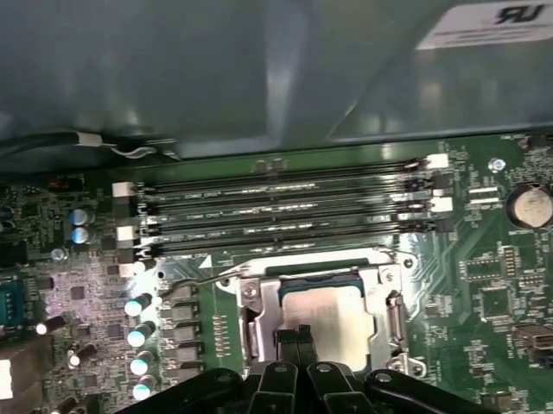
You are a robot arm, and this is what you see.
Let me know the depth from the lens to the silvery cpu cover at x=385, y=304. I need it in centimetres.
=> I'd estimate 17.0 centimetres.
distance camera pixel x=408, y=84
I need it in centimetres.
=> Somewhere near 9.7 centimetres.
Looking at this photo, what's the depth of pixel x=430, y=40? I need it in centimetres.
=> Maybe 7.1 centimetres.
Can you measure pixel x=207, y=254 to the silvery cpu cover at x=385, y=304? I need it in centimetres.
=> roughly 9.3 centimetres
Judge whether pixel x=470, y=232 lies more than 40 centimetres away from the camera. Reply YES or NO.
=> NO
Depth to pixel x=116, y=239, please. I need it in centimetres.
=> Depth: 17.3 centimetres.
